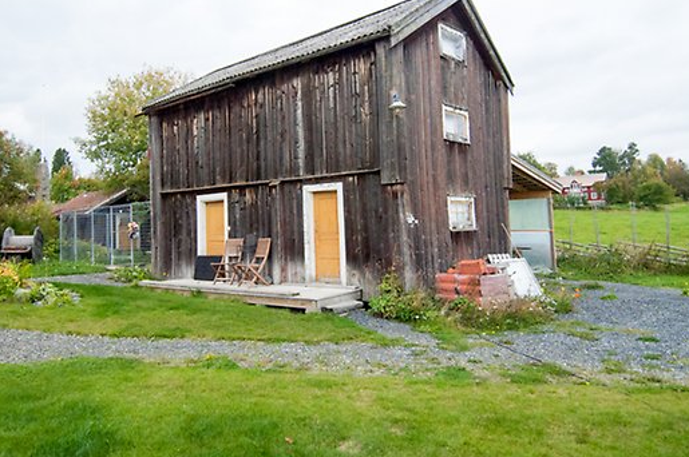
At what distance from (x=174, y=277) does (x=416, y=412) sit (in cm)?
1119

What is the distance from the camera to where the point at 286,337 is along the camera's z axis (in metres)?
7.20

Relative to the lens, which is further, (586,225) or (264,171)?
(586,225)

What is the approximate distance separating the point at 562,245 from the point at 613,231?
11960mm

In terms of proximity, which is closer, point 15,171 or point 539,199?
point 539,199

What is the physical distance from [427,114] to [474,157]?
2188 millimetres

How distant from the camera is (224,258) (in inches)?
464

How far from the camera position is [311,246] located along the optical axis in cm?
1111

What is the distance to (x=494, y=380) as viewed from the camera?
17.0 feet

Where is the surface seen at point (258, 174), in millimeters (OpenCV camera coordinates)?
(-2112, -1336, 11980)

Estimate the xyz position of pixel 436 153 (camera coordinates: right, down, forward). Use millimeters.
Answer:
(2024, -1669, 10867)

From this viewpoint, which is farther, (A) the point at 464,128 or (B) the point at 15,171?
(B) the point at 15,171

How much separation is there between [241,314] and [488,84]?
8845 mm

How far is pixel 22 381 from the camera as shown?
481 cm

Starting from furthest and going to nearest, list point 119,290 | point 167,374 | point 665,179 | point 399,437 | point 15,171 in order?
point 665,179 > point 15,171 > point 119,290 > point 167,374 > point 399,437

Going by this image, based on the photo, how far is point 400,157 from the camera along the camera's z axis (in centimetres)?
978

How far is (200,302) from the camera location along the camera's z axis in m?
9.93

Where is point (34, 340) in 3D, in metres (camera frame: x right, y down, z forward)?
(-4.46, 1.60, 6.93)

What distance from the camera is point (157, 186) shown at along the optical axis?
14327 millimetres

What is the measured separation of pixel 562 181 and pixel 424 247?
66334 mm

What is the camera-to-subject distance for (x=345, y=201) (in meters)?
10.6

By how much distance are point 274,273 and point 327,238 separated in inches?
64.3

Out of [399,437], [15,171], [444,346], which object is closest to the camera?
[399,437]
